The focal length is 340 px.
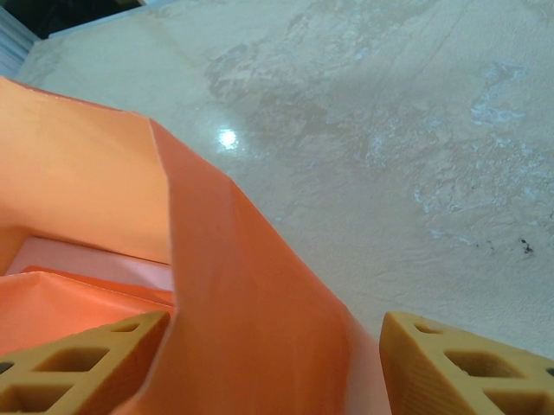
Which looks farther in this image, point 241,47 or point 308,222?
point 241,47

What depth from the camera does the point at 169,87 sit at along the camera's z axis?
40.5 centimetres

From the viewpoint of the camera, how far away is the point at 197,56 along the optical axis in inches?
16.09

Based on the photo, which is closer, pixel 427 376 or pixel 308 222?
pixel 427 376

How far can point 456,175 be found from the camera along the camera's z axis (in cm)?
23.1

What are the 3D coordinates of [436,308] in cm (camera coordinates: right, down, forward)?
(9.8, 6.2, 20.4)

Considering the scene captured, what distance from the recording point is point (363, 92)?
11.40 inches

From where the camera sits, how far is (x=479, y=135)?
0.236 meters

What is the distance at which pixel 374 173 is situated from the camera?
0.840 ft

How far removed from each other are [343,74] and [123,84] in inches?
11.95

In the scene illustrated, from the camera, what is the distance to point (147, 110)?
405 mm

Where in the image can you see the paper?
[251,320]

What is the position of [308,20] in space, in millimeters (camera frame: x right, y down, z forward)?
(35, -194, 355)

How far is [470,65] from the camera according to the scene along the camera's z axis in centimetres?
26.0

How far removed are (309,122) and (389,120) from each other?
68 millimetres

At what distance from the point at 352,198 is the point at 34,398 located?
223mm

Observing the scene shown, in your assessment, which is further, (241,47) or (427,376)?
(241,47)

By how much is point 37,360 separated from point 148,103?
1.284ft
